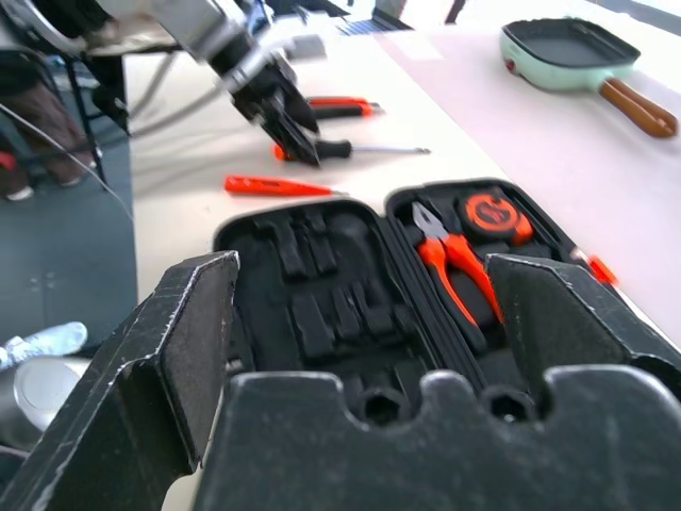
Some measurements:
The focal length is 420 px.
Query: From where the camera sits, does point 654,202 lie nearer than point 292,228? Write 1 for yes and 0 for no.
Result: 0
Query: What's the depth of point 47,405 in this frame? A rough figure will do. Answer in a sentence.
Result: The distance from the camera to point 47,405 comes out to 14 inches.
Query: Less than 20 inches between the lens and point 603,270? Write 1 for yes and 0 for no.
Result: 1
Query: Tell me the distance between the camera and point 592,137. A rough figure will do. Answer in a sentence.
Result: Seen from the camera, point 592,137 lies at a depth of 21 inches.
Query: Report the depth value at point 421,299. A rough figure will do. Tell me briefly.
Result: By my estimate, point 421,299 is 12 inches from the camera.
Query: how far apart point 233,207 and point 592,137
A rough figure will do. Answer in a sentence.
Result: Point 592,137 lies at a distance from point 233,207 of about 17 inches.
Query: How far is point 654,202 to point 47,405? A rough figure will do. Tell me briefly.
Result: The 3D distance between point 654,202 and point 47,405 comes to 24 inches.
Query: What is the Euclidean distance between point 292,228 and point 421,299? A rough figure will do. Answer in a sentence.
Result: Measured in 3D, the distance from point 292,228 to point 421,299 is 5 inches.
